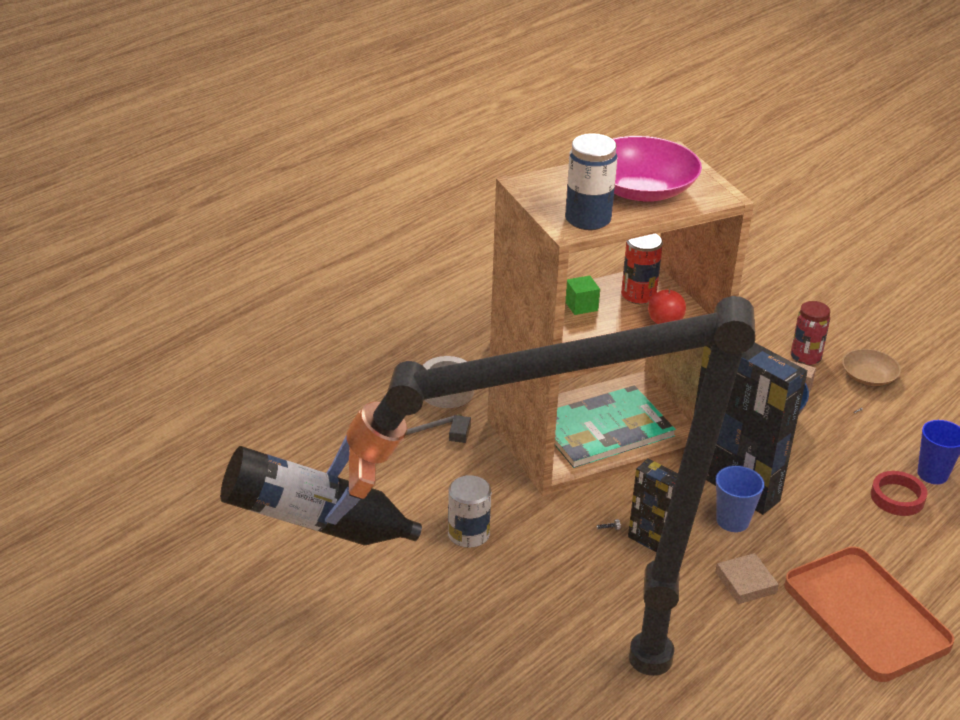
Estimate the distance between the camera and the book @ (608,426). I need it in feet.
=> about 8.6 ft
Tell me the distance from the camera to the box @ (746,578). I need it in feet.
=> about 7.6 ft
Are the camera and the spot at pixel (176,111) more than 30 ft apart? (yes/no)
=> no
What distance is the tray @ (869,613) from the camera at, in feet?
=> about 7.5 ft
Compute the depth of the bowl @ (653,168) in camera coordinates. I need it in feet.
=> about 7.9 ft
